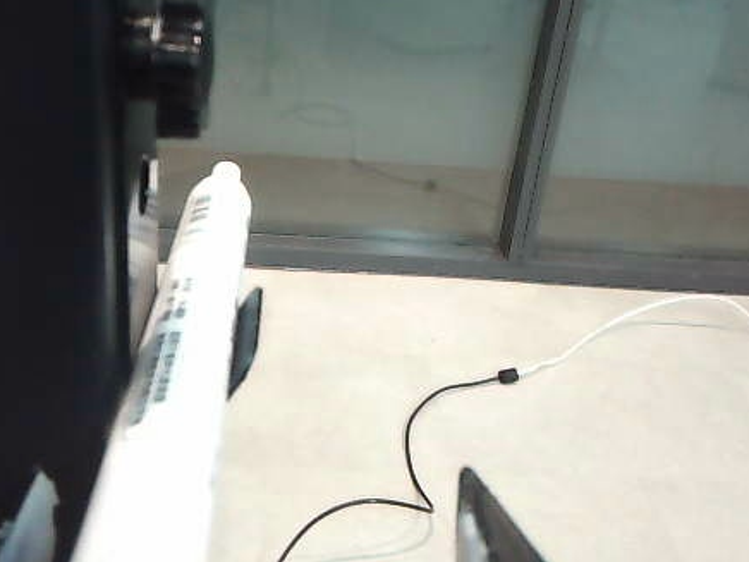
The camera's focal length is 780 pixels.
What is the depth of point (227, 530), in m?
1.15
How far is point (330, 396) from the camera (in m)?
1.43
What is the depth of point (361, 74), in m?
1.61
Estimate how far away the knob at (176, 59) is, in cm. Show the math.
Physical size ≈ 1.2 cm
Opposite edges: (122, 59), (212, 59)
Apparent size = 212 - 122 = 90 px
Depth = focal length · physical size / apparent size = 780 · 1.2 / 90 = 10.4 cm
